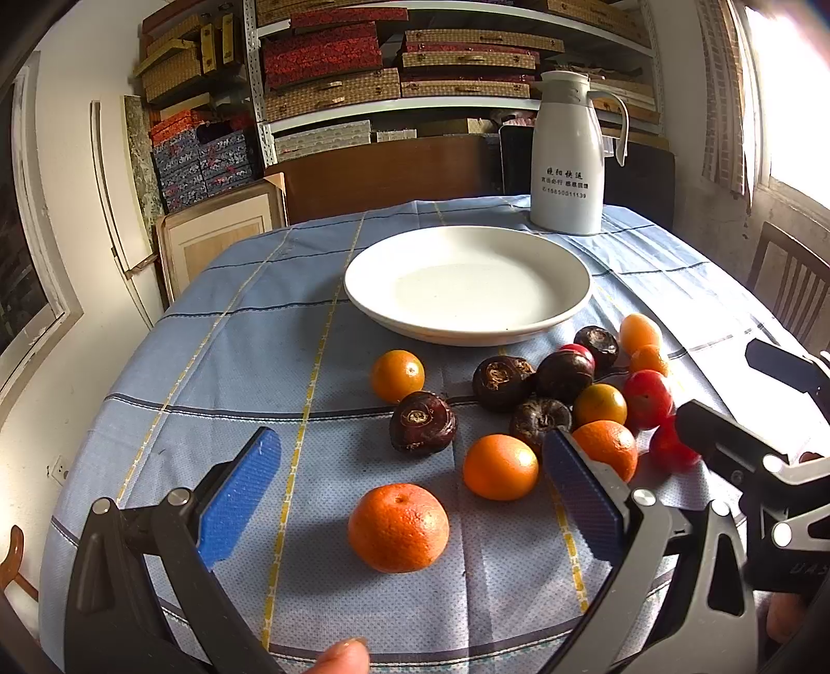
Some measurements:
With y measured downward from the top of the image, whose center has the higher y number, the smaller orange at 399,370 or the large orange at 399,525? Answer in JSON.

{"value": "the large orange"}

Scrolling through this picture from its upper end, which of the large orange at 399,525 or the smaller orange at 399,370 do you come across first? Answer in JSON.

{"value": "the smaller orange"}

